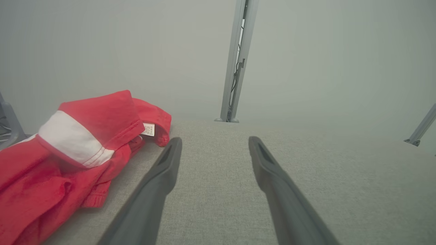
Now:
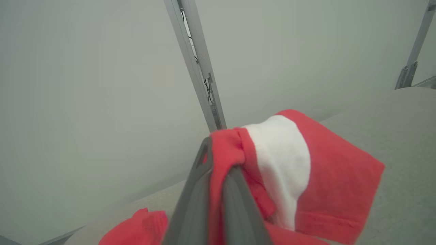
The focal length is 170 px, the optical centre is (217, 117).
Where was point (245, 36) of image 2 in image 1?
[282, 45]
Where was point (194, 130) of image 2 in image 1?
[210, 102]
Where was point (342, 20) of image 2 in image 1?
[363, 66]
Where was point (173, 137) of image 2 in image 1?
[192, 99]
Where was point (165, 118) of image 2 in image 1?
[195, 80]
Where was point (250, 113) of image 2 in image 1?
[260, 111]
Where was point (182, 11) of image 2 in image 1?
[245, 5]
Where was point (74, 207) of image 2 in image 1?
hidden
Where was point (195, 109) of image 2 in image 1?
[220, 84]
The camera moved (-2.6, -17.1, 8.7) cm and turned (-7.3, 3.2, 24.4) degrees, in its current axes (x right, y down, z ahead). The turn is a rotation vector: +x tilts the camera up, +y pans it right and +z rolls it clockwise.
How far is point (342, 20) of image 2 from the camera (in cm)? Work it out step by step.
In image 1: (363, 66)
Lens distortion: too large to triangulate
Depth by eye ≈ 53.7 cm
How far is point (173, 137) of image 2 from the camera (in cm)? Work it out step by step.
In image 1: (192, 99)
Lens distortion: small
Corrected for the turn = (192, 99) rotated by (7.3, -3.2, -24.4) degrees = (172, 91)
Parallax in y = 91 − 137 = -46 px
Pixels from centre = 91 − 117 = -26 px
Depth = (focal length × move down − pixels from centre × move ahead) ÷ parallax = (170 × (-17.1) − (-26) × 8.7) ÷ (-46) = (-2907 − (-226.2)) ÷ (-46) = -2680.8 ÷ (-46) = 58.3 cm
